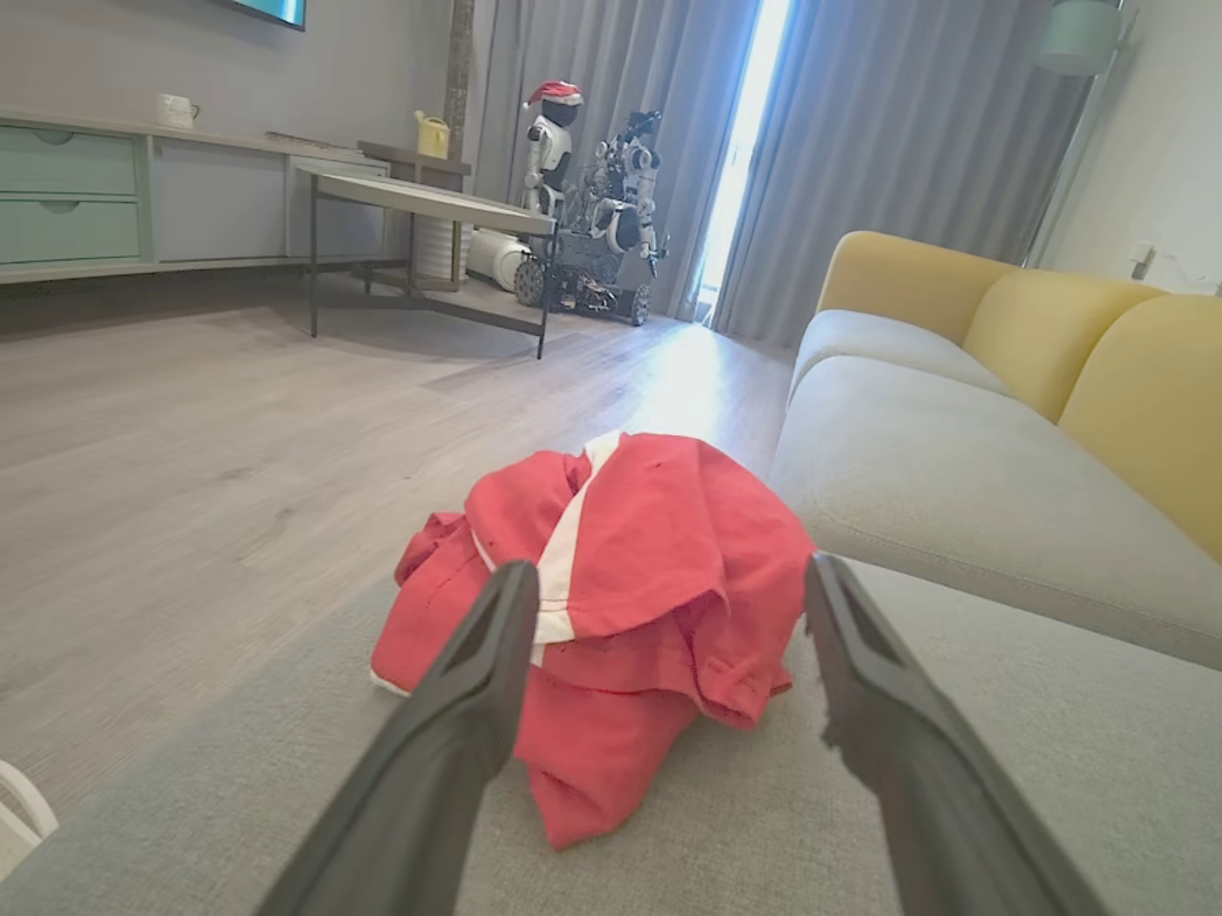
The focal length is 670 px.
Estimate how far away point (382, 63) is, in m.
2.784
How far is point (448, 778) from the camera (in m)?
0.072
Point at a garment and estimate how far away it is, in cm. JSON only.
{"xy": [612, 601], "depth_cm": 26.7}
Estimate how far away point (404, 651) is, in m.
0.283
